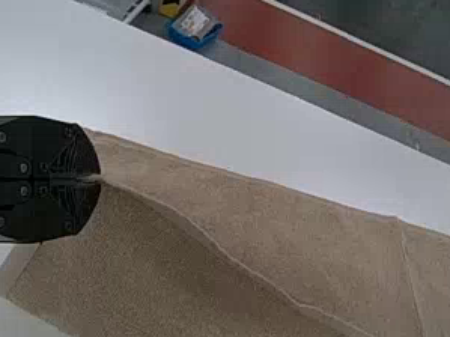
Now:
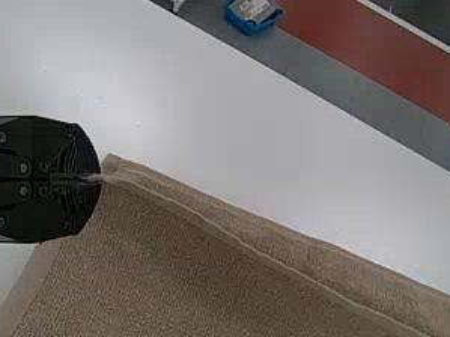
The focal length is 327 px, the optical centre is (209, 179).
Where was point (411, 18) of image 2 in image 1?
[340, 24]
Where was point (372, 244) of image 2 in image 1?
[295, 178]
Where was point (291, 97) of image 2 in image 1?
[220, 75]
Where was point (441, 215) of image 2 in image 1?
[351, 155]
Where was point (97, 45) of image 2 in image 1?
[49, 44]
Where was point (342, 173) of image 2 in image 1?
[267, 129]
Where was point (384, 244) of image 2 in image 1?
[305, 178]
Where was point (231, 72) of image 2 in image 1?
[167, 60]
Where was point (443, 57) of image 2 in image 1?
[371, 56]
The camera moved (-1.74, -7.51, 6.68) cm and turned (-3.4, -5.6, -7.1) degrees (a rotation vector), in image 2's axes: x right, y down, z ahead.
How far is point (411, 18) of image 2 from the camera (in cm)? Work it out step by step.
Same point in image 1: (340, 24)
Lens distortion: small
With the camera's turn undone = (340, 24) rotated by (3.4, 5.6, 7.1) degrees = (405, 12)
Shift in x = 405 - 411 = -6 px, too small to triangulate
Estimated depth ~ 255.9 cm
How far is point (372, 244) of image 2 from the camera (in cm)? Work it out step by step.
Same point in image 1: (295, 178)
Lens distortion: small
With the camera's turn undone = (295, 178) rotated by (3.4, 5.6, 7.1) degrees = (331, 171)
Shift in y = 171 - 244 = -73 px
Pixels from centre = 171 - 179 = -8 px
Depth = (focal length * move down - pixels from centre * move ahead) / shift = (327 * (-7.51) - (-8) * 6.68) / (-73) = (-2455.77 - (-53.44)) / (-73) = -2402.33 / (-73) = 32.9 cm
